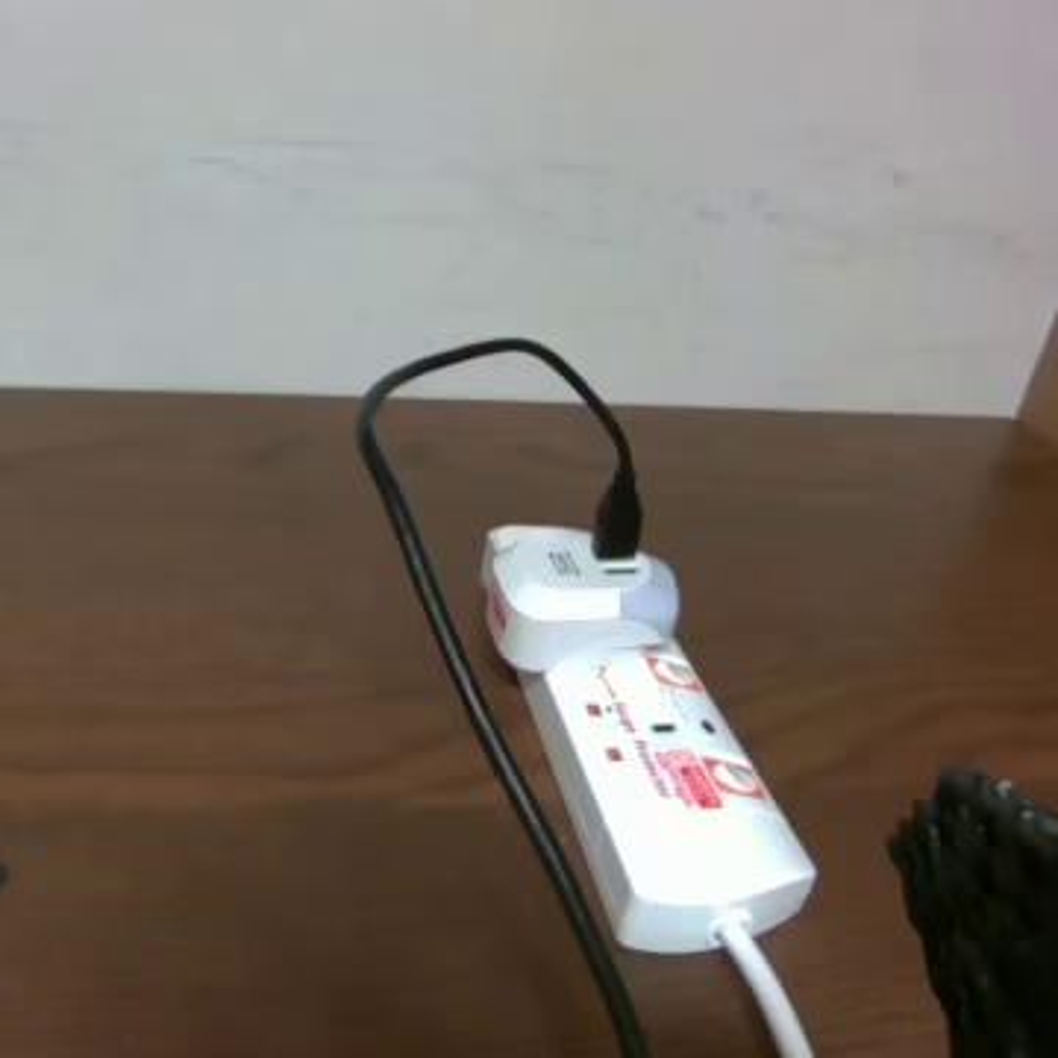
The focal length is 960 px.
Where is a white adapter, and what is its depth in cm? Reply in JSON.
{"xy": [700, 865], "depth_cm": 28.0}
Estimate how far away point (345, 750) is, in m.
0.342
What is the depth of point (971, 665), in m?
0.424
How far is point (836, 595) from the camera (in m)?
0.465
